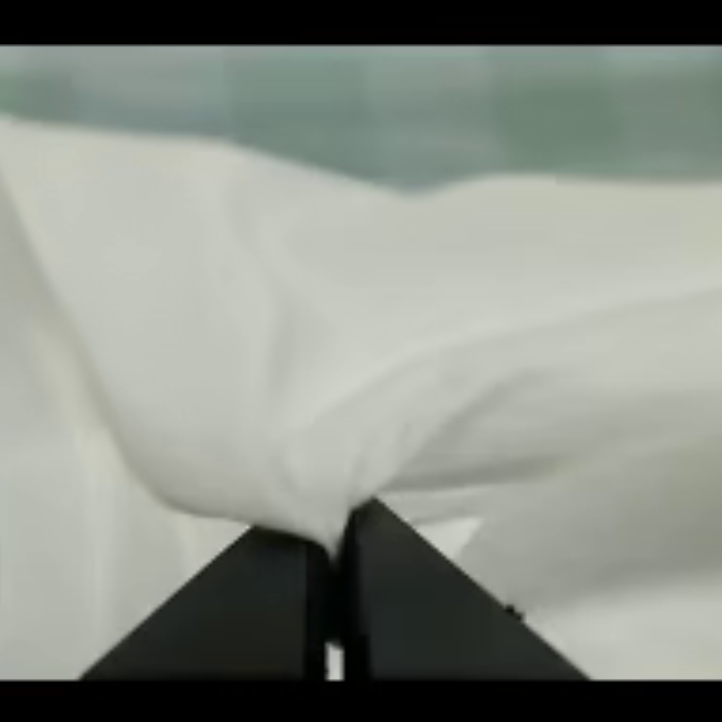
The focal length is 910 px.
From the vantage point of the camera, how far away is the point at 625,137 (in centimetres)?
27.7

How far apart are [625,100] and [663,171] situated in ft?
0.081

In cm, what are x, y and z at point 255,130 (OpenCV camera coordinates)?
(-2.8, -6.1, 24.2)

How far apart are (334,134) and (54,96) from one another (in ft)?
0.239

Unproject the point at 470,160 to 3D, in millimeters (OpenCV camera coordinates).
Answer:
(31, -57, 260)

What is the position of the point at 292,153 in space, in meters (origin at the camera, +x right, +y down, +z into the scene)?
(-0.018, -0.056, 0.245)

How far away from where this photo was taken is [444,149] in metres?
0.258

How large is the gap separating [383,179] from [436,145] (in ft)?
0.064

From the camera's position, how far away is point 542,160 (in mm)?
267

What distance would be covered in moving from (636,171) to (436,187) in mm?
66

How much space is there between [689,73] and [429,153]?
0.309ft

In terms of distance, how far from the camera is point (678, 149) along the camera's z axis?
0.925 feet

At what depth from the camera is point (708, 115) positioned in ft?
0.941

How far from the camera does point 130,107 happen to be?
23.3cm

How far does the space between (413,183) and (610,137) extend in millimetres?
66

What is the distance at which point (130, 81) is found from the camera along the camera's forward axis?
0.233m

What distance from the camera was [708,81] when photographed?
0.288 m

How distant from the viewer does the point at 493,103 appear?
26.4 centimetres
